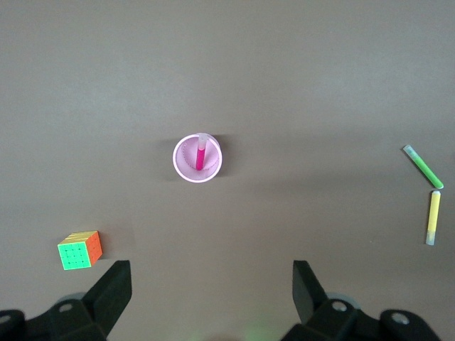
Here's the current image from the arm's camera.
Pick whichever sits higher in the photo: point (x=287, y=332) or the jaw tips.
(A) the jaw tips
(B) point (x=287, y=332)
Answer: A
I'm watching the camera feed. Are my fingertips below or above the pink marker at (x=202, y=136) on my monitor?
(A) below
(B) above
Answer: A
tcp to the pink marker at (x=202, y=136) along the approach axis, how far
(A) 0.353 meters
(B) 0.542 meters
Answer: A
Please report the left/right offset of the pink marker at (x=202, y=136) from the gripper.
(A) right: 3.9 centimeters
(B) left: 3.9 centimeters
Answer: B
